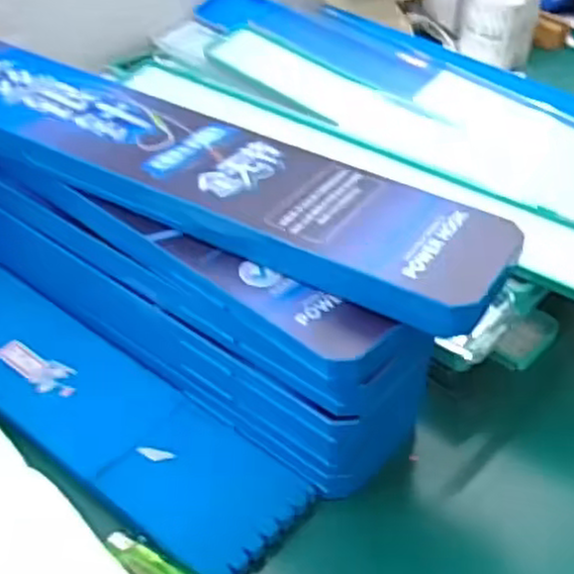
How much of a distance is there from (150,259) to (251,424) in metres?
0.110

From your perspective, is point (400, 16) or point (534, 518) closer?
point (534, 518)

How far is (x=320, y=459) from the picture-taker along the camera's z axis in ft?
1.322

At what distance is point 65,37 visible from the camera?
695 mm

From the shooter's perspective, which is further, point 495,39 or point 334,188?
point 495,39

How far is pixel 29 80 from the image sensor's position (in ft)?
1.691

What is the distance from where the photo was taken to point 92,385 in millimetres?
486

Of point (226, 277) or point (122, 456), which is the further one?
point (122, 456)

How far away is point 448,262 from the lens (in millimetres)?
369

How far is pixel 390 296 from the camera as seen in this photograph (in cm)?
35.7

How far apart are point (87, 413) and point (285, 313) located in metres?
0.157

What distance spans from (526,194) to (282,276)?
35.4 cm

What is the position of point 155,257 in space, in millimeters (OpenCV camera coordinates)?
(-71, -16, 424)

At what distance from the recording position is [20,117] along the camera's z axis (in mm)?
480

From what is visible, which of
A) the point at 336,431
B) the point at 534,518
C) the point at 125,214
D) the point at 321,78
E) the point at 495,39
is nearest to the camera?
the point at 336,431

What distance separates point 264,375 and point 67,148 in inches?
7.07

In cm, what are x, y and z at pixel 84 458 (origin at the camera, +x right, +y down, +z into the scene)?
(-11.1, 9.5, 43.7)

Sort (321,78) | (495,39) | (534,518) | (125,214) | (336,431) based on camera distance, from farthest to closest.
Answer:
(495,39) → (321,78) → (534,518) → (125,214) → (336,431)

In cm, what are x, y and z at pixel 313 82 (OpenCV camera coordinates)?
(2.3, -17.7, 64.0)

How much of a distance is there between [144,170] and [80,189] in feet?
0.146

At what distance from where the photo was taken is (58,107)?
0.490 meters

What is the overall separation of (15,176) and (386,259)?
25.8 centimetres

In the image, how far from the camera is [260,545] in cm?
39.7
